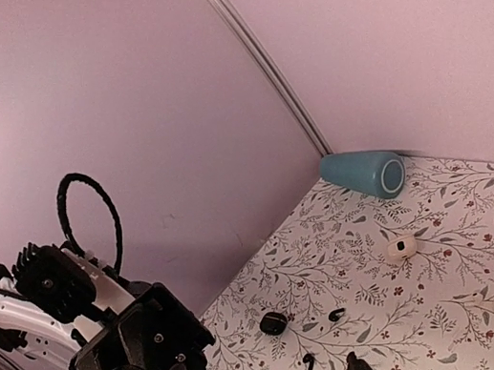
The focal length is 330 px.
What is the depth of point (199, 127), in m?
0.75
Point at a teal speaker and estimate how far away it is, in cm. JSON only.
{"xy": [374, 174], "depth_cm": 61.0}
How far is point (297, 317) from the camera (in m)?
0.58
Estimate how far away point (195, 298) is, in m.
0.81
